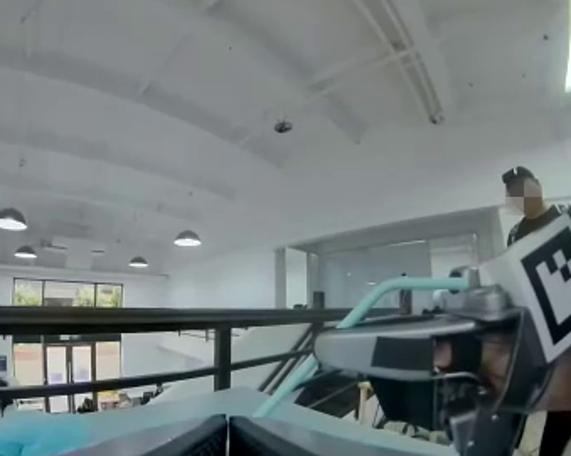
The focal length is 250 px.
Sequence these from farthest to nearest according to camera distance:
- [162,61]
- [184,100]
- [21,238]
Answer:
[21,238] → [184,100] → [162,61]

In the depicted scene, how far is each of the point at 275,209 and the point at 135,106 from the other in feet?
10.266

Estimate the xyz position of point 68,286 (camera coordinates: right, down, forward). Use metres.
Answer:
(-5.816, 1.343, 5.191)

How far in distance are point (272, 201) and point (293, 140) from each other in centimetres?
130.3

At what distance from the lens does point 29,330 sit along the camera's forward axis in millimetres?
423

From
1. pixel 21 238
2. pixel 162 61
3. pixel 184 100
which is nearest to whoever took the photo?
pixel 162 61

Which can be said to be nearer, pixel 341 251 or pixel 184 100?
pixel 184 100

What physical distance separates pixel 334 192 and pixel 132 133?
3554mm

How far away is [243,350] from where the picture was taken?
298.9cm

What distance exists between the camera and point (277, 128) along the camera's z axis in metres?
2.934

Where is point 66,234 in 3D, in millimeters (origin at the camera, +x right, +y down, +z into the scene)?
(-5769, -116, 5336)

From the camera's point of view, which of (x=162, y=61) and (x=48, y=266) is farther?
(x=48, y=266)

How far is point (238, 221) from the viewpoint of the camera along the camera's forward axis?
5.935 meters

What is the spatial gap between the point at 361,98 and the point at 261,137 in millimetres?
1747

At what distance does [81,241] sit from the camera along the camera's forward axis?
211.94 inches

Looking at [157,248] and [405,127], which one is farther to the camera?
[157,248]

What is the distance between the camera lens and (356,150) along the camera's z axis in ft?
14.395

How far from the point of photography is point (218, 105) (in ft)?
12.163

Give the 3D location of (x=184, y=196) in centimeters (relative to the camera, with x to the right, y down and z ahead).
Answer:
(-238.5, -84.4, 591.9)

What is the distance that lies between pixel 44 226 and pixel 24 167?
230.6 centimetres

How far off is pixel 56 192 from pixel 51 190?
11.6 cm

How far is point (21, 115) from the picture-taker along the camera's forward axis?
2580 mm

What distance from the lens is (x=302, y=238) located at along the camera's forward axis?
189.09 inches
